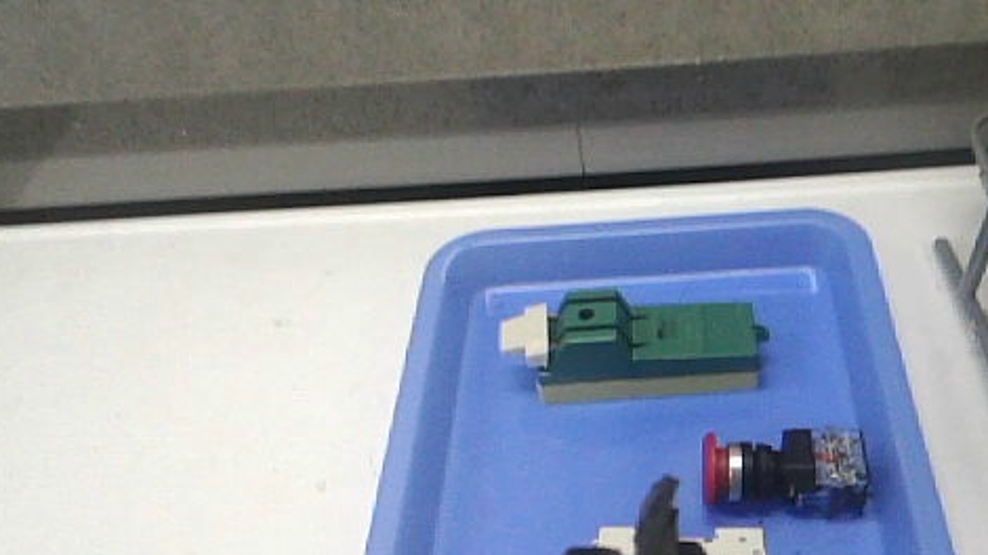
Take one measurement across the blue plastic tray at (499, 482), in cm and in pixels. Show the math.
Actual span: about 26.0 cm
Edge pixels: (379, 489), (929, 472)
Span in pixels = sqrt((929 - 379)^2 + (489 - 472)^2) = 550 px
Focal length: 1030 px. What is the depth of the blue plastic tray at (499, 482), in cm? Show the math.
Depth = focal length * actual span / span in pixels = 1030 * 26.0 / 550 = 48.7 cm
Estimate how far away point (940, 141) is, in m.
0.670
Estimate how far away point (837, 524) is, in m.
0.492
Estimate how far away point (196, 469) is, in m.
0.552
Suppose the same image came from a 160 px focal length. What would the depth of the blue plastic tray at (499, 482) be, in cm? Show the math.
Depth = focal length * actual span / span in pixels = 160 * 26.0 / 550 = 7.6 cm
